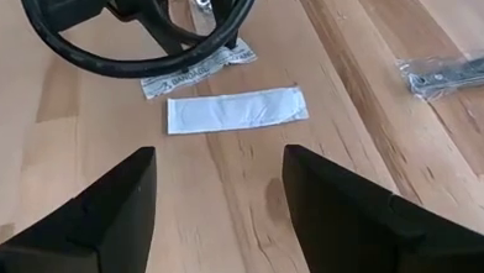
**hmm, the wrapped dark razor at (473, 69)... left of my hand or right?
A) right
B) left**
A

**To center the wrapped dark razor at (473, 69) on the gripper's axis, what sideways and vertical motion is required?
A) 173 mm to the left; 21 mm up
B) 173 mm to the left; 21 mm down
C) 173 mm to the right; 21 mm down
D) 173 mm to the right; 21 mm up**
C

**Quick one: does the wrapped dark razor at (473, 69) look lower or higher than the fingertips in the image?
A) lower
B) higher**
B

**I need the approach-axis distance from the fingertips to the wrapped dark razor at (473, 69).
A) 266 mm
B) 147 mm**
B

